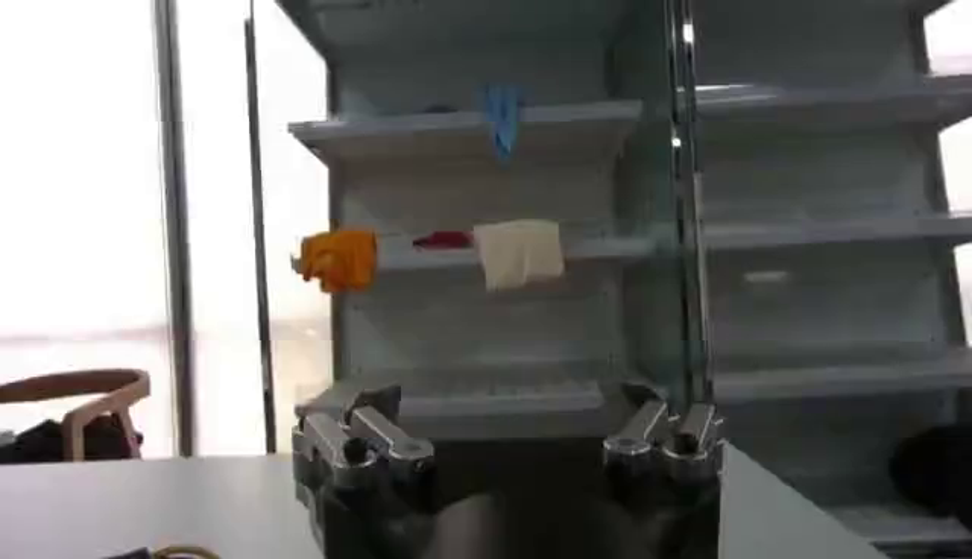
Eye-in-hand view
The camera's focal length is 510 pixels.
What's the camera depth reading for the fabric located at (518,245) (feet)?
3.9 ft.
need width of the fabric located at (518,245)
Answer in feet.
0.6 ft.
